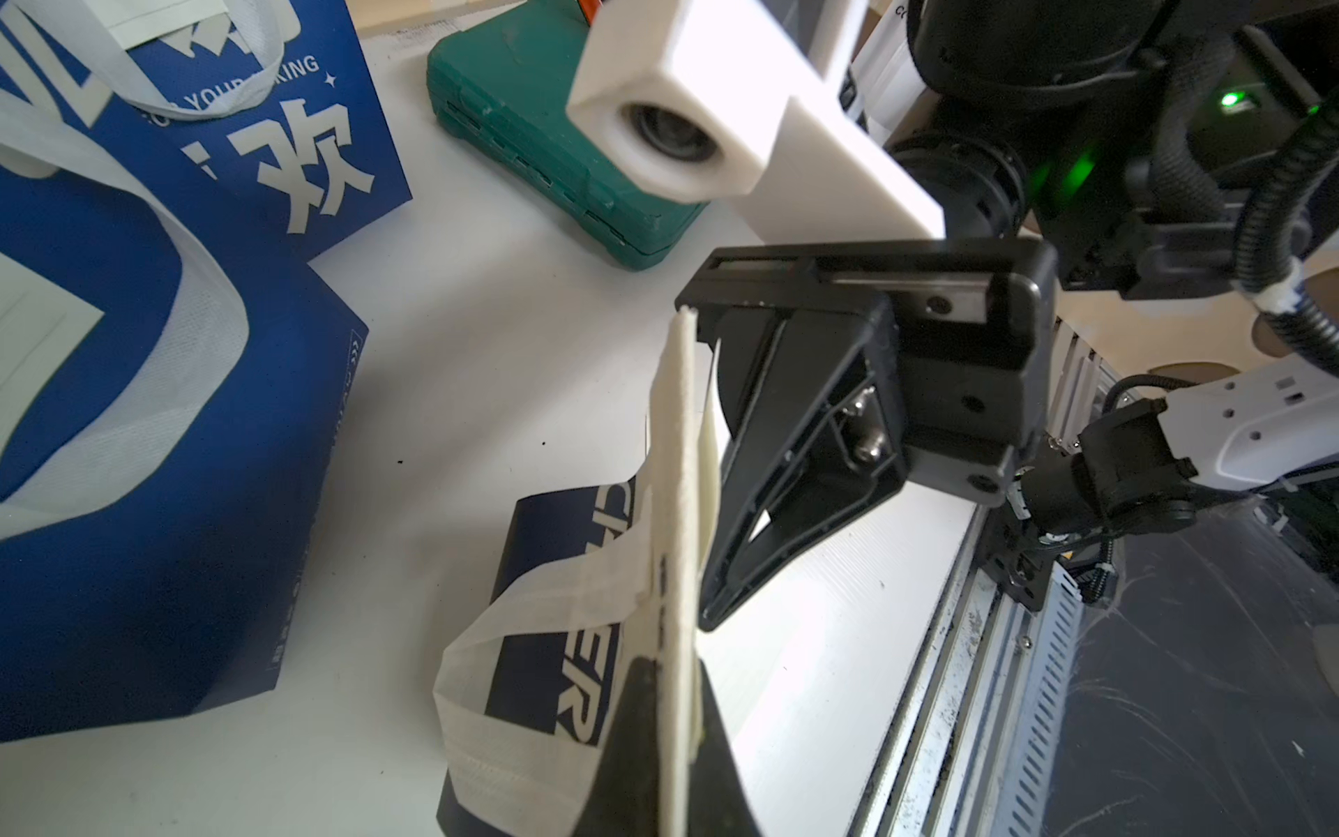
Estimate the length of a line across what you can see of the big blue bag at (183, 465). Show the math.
True size ≈ 20.0 cm
Edges: (183, 157), (183, 714)
Apparent size = 714 − 157 = 557 px
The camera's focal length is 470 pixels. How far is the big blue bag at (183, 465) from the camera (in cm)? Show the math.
Distance from the camera = focal length × true size ÷ apparent size = 470 × 20.0 ÷ 557 = 16.9 cm
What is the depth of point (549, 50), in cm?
42.0
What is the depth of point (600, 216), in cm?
39.4
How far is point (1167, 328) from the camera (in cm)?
57.7
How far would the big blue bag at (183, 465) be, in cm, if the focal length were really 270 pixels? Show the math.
Distance from the camera = focal length × true size ÷ apparent size = 270 × 20.0 ÷ 557 = 9.7 cm
